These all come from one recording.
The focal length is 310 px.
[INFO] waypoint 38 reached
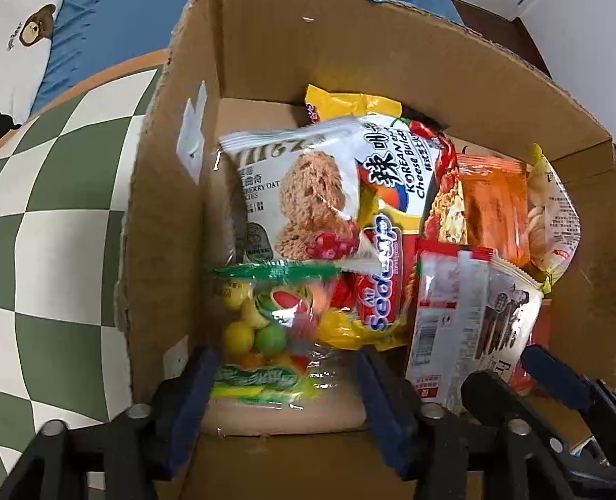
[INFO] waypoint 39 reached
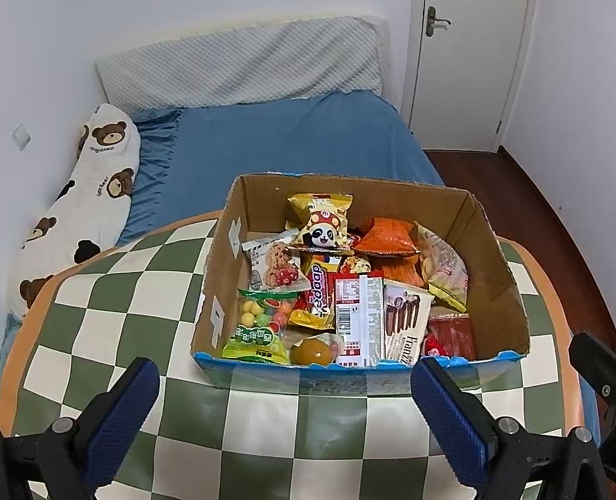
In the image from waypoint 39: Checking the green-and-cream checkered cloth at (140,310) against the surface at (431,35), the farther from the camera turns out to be the surface at (431,35).
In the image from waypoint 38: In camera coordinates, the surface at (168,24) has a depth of 559 mm.
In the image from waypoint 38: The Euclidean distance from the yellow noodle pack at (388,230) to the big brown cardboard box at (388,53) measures 106 mm.
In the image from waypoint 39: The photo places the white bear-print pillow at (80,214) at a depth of 911 mm.
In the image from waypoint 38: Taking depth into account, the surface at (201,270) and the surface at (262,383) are 74 mm apart.
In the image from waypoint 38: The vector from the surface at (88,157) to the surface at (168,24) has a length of 648 mm.
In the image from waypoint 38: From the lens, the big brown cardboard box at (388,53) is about 151 mm away.
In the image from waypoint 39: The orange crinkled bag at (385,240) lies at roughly 397 mm from the camera.
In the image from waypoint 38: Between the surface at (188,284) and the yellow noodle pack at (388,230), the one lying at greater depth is the yellow noodle pack at (388,230).
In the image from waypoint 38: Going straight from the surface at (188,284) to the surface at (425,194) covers 149 mm.
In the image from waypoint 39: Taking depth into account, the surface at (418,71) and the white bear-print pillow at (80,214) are 1926 mm apart.
